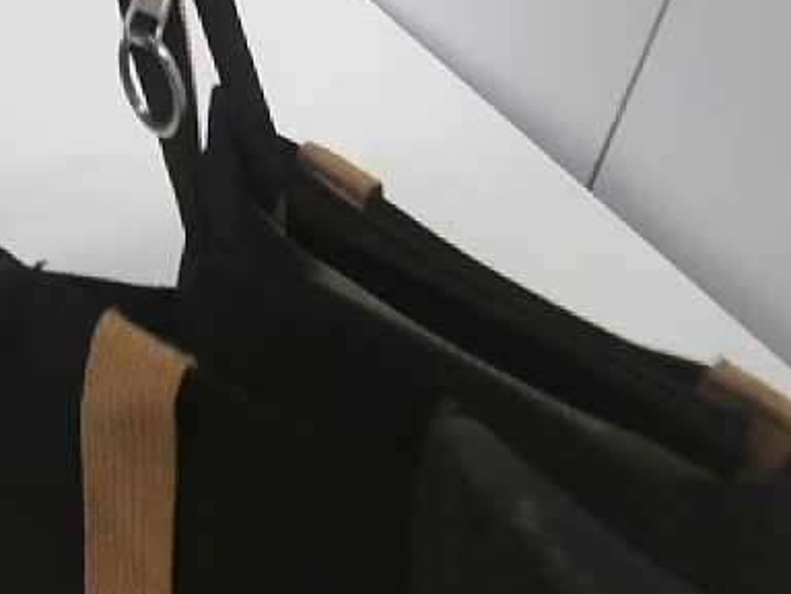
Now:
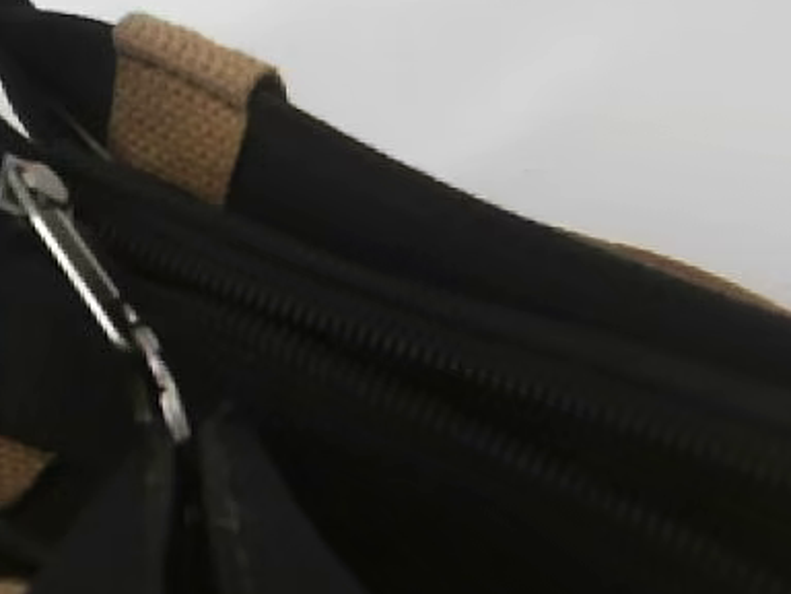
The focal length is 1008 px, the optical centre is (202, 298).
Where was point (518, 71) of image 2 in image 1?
hidden
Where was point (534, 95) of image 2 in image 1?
hidden
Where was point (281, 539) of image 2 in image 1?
on the gripper
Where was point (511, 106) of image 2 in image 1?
hidden
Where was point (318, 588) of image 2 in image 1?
on the gripper
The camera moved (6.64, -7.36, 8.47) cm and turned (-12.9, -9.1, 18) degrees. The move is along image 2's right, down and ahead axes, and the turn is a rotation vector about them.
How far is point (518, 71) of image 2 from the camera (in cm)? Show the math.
In image 1: hidden, so can't triangulate
Depth by eye ≈ 37.4 cm
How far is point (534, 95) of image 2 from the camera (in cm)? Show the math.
In image 1: hidden, so can't triangulate
Depth by eye ≈ 36.7 cm
